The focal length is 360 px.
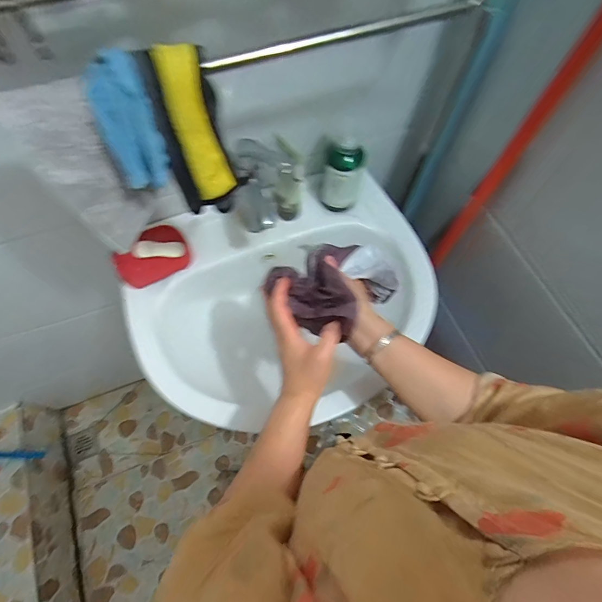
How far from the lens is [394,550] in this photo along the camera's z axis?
0.197 metres

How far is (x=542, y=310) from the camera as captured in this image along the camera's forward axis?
2.521ft

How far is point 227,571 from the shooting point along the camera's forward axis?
23.1cm

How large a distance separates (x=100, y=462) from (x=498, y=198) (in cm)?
148.6

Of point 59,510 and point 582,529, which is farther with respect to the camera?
point 59,510

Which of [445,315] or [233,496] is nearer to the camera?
[233,496]

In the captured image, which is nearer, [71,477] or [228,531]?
[228,531]

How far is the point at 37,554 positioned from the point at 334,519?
4.161 ft

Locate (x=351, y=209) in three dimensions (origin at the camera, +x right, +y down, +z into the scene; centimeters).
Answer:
(10.4, -18.8, 75.1)

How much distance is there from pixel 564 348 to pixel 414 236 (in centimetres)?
41.4

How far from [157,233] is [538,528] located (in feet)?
2.217

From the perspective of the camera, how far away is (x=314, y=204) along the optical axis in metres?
0.746

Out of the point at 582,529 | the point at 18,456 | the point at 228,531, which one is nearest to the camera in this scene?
the point at 582,529

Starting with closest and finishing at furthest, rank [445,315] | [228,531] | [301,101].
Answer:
1. [228,531]
2. [301,101]
3. [445,315]

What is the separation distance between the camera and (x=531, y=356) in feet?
2.682

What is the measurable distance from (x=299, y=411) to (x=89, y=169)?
0.344m

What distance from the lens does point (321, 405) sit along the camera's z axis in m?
0.580

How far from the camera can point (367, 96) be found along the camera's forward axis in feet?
2.129

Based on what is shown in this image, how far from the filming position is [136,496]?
1230 millimetres

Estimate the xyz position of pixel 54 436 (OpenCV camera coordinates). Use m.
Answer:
(-0.880, 0.481, 1.292)

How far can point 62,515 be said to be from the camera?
1173 mm

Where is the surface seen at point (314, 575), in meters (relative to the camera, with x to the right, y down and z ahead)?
(0.008, 0.170, 0.225)

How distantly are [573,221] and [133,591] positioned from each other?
154.7cm
